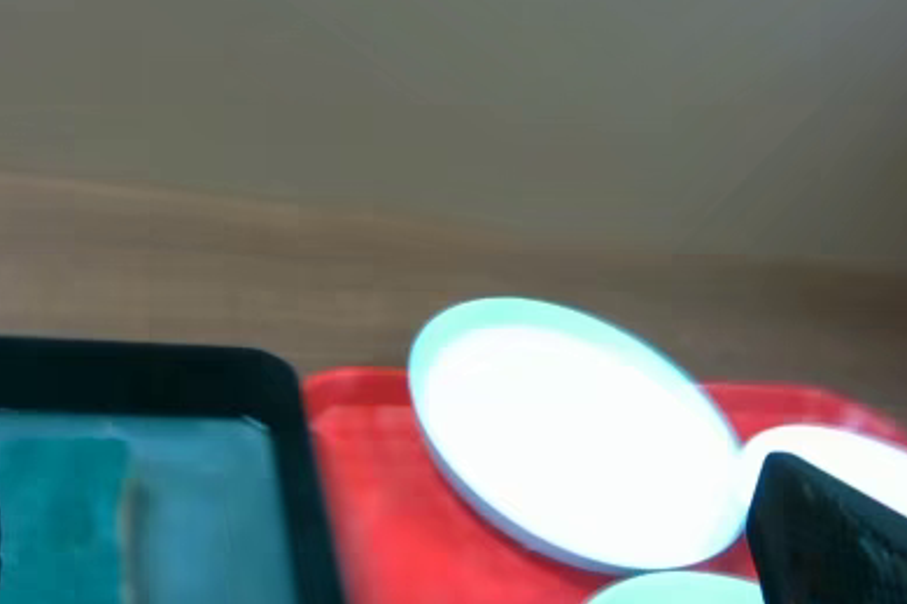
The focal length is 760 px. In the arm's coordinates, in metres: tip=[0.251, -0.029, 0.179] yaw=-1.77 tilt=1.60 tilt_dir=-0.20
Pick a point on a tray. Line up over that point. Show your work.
Tray: pixel (385, 483)
Going straight down, the gripper lands: below the image
Error right in the image ≈ 0.052 m
Error up in the image ≈ 0.209 m
Image right, in the arm's axes = (cos(yaw), sin(yaw)) = (cos(-1.77), sin(-1.77)) = (-0.198, -0.980)
Image up, in the arm's axes = (-sin(yaw), cos(yaw)) = (0.980, -0.198)
Move = error right * image right + error up * image up = 0.052 * (-0.198, -0.980) + 0.209 * (0.980, -0.198) = (0.195, -0.092) m
Goal = tip + move = (0.251, -0.029) + (0.195, -0.092) = (0.446, -0.121) m
Distance to move = sqrt(0.195^2 + (-0.092)^2) = 0.216 m
Lined up before the move (within 0.02 m)? 0.216 >= 0.02, so no
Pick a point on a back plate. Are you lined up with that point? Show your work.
Back plate: pixel (574, 434)
Going straight down, the gripper lands: below the image
Error right in the image ≈ 0.161 m
Error up in the image ≈ 0.267 m
Image right, in the arm's axes = (cos(yaw), sin(yaw)) = (cos(-1.77), sin(-1.77)) = (-0.198, -0.980)
Image up, in the arm's axes = (-sin(yaw), cos(yaw)) = (0.980, -0.198)
Move = error right * image right + error up * image up = 0.161 * (-0.198, -0.980) + 0.267 * (0.980, -0.198) = (0.230, -0.211) m
Goal = tip + move = (0.251, -0.029) + (0.230, -0.211) = (0.481, -0.240) m
Distance to move = sqrt(0.230^2 + (-0.211)^2) = 0.312 m
Lined up (within 0.02 m)? 0.312 >= 0.02, so no
